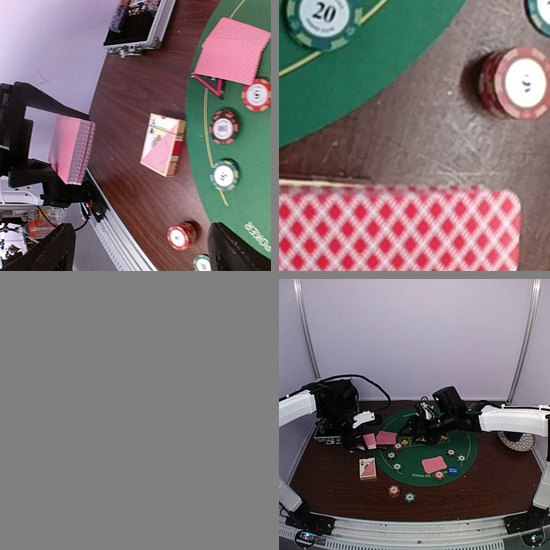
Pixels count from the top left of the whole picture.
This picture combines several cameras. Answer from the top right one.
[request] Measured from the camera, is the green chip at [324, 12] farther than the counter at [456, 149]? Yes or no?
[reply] no
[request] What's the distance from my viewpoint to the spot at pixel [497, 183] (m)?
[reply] 0.275 m.
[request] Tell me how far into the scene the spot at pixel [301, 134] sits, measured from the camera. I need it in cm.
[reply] I'd say 23.9 cm.
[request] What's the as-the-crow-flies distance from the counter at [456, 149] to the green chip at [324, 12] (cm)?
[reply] Just about 10.7 cm.
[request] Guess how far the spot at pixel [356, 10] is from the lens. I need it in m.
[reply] Depth: 0.235 m.
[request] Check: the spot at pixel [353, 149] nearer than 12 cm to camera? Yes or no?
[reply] no
